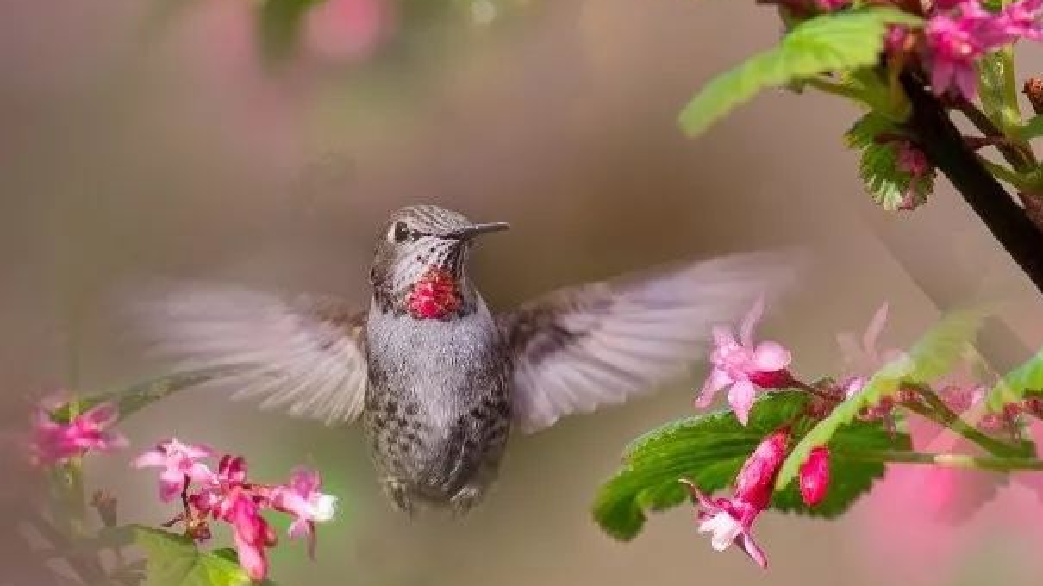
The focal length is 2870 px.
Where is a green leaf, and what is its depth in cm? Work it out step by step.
Pixel: (724, 459)
Endpoints: (600, 490), (893, 438)
Size in pixels = √((893 − 600)² + (490 − 438)²) = 298 px
True size ≈ 4.9 cm
Depth = focal length × true size ÷ size in pixels = 2870 × 4.9 ÷ 298 = 47.2 cm
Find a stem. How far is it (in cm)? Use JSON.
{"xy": [1000, 462], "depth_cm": 41.9}
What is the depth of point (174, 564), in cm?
49.9
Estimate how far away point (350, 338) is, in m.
0.683
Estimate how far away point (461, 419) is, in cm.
64.2
